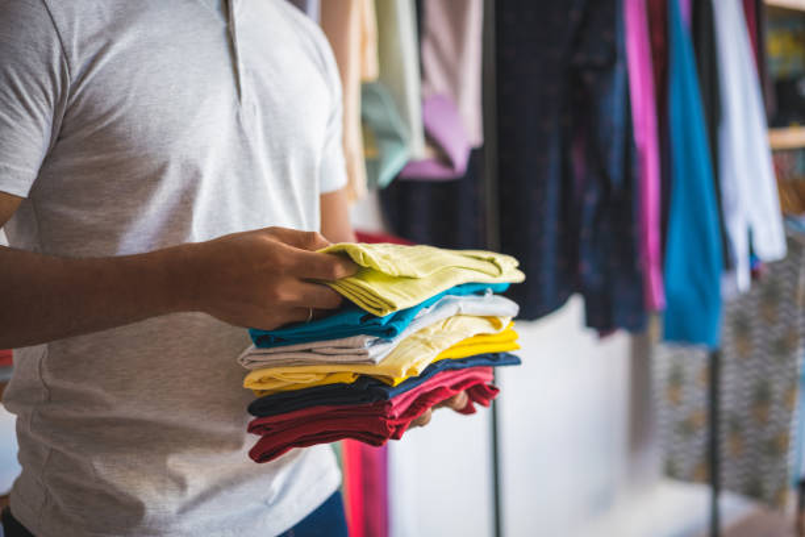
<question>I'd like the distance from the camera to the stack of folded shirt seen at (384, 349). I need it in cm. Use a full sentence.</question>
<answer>Relative to the camera, the stack of folded shirt seen at (384, 349) sits at a depth of 112.2 cm.</answer>
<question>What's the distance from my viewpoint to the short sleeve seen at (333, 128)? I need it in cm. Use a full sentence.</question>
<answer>The short sleeve seen at (333, 128) lies at roughly 133.8 cm from the camera.</answer>
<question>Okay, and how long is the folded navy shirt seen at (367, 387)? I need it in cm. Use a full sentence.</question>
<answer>The longest measurement of the folded navy shirt seen at (367, 387) is around 28.0 cm.</answer>
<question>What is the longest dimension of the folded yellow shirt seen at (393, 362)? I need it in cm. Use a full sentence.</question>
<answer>The longest measurement of the folded yellow shirt seen at (393, 362) is around 27.8 cm.</answer>
